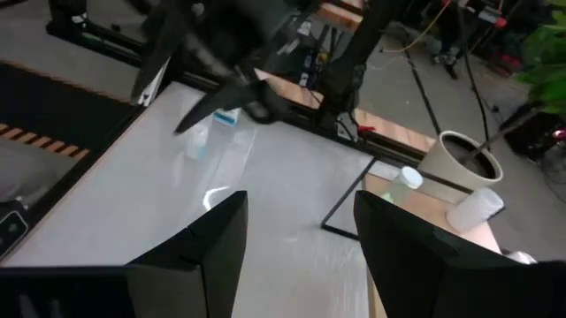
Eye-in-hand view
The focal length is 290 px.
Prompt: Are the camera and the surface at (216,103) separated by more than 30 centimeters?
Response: No.

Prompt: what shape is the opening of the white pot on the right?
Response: It's round, looking like an oval from this angle.

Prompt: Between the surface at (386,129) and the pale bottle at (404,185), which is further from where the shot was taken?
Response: surface at (386,129)

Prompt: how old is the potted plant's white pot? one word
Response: Unknown

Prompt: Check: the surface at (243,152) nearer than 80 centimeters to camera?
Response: Yes.

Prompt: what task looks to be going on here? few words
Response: robot grippers handling tabletop items

